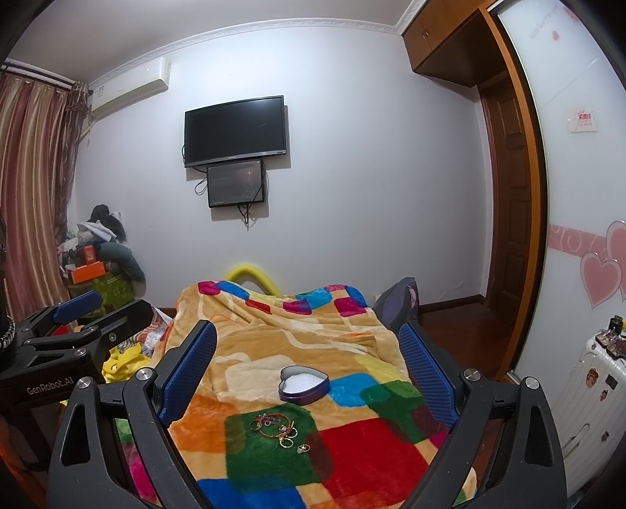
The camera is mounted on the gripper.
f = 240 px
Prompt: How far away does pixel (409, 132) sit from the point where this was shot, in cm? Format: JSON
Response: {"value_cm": 153}

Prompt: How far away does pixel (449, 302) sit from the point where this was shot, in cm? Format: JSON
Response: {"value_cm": 185}

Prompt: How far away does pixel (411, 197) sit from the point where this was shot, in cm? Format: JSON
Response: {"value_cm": 164}

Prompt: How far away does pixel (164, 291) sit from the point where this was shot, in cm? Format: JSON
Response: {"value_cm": 172}

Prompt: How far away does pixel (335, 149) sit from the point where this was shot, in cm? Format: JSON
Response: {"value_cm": 155}

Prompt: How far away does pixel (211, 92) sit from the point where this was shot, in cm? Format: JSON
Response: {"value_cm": 141}

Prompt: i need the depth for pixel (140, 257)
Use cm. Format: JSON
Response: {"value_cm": 165}

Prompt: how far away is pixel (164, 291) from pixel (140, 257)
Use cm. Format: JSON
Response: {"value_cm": 35}

